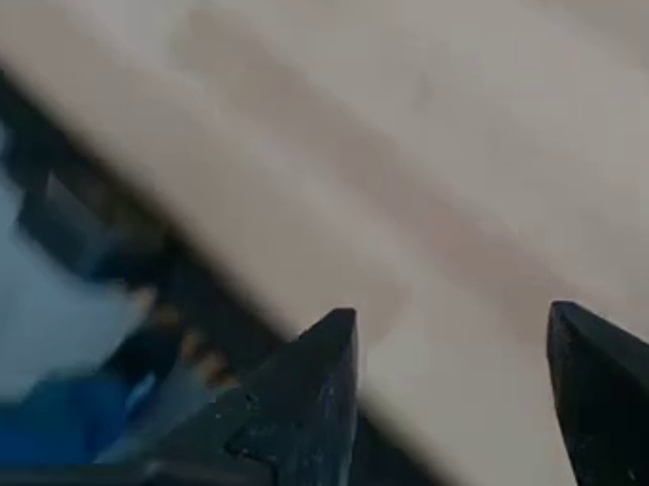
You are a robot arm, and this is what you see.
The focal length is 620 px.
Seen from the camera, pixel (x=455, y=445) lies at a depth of 0.267 m.
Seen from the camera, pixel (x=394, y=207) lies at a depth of 0.280 m.
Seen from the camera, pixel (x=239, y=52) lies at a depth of 0.309 m.
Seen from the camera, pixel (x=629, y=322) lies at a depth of 0.246 m.
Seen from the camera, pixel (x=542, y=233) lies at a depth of 0.259 m.
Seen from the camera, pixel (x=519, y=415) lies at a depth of 0.259 m.
